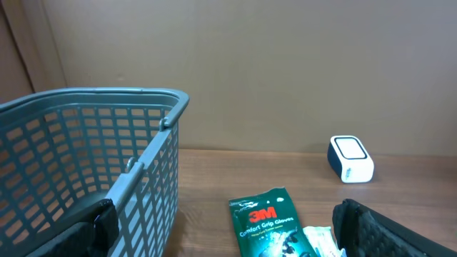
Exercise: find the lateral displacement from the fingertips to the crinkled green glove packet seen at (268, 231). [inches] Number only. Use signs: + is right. +3.0
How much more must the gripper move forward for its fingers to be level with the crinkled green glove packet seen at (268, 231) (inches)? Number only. 9.6
